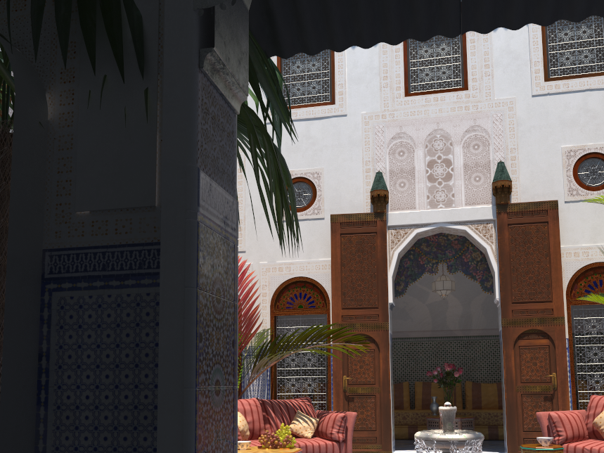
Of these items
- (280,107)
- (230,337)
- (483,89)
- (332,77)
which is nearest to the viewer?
(230,337)

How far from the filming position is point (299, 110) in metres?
6.93

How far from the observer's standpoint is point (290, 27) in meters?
2.58

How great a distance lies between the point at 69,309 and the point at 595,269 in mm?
5329

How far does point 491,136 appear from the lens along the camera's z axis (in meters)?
6.36

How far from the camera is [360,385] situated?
19.6 ft

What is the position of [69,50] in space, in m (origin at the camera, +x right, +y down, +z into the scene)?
(-0.71, -0.53, 2.01)

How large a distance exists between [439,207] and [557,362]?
1894 mm

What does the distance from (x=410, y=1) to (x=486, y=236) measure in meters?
4.05

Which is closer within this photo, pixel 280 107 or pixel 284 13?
pixel 280 107

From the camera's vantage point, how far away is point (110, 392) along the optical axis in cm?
170

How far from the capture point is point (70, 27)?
203 centimetres

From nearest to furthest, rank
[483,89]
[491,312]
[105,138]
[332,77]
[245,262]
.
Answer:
[105,138] → [245,262] → [483,89] → [332,77] → [491,312]

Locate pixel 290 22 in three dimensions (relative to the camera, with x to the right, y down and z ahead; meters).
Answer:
(-0.05, -0.79, 2.57)

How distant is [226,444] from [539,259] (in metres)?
5.03

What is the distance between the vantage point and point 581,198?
6002 mm

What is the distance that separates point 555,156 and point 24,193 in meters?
5.49

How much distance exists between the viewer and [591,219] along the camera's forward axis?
5940 mm

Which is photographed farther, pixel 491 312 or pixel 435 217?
pixel 491 312

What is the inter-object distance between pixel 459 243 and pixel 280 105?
448cm

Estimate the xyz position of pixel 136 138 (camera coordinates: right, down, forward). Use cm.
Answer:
(-49, -25, 187)

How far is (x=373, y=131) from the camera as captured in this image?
6.67m

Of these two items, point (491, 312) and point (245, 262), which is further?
point (491, 312)
